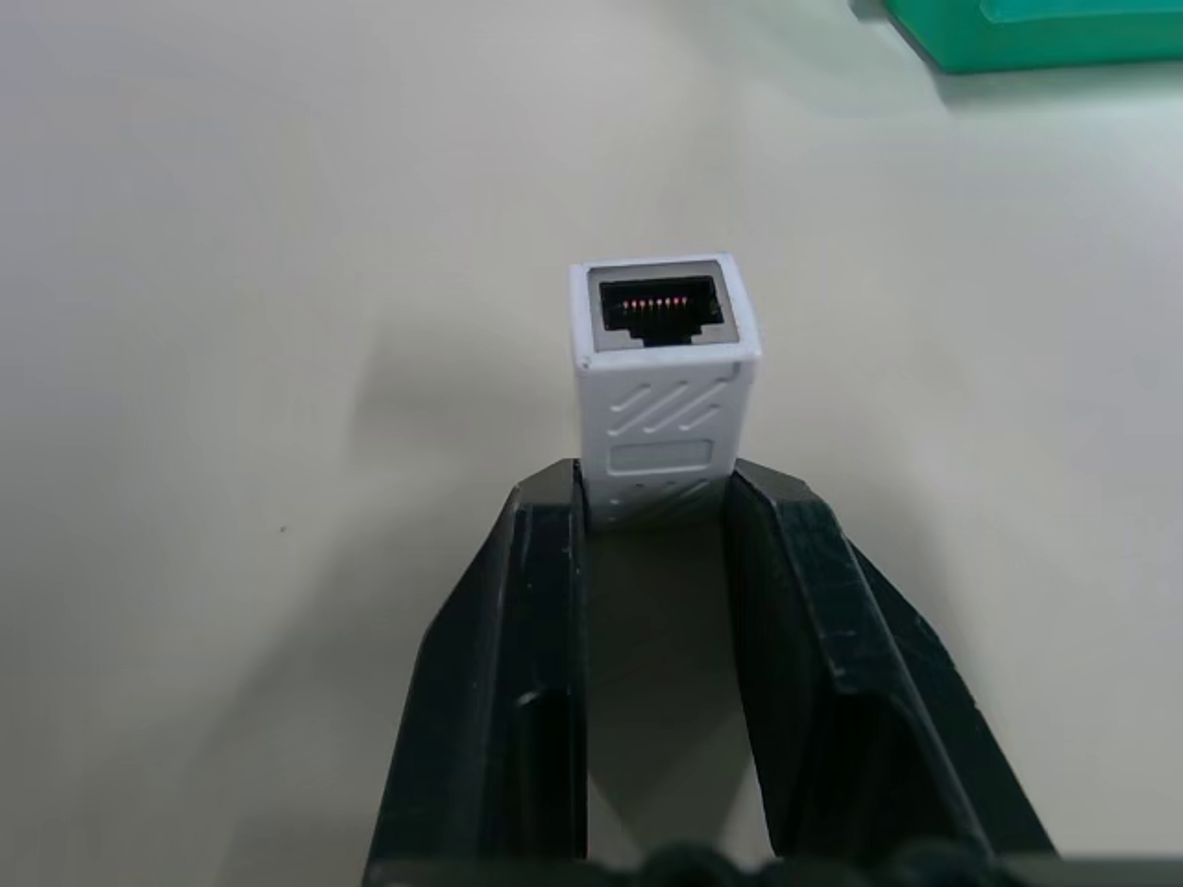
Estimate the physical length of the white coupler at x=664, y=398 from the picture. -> 30 mm
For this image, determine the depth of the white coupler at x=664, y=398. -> 82 mm
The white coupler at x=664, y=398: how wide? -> 19 mm
